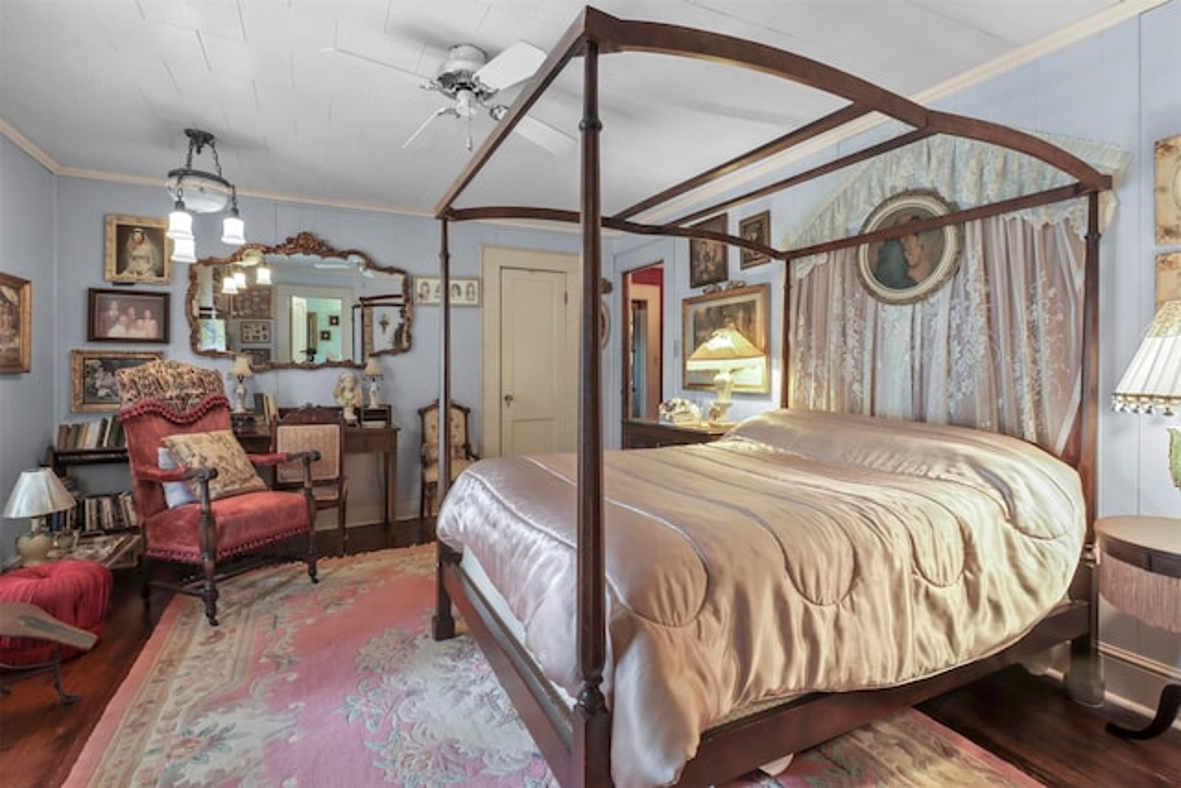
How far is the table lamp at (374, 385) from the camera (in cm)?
442.2
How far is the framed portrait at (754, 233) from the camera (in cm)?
376.8
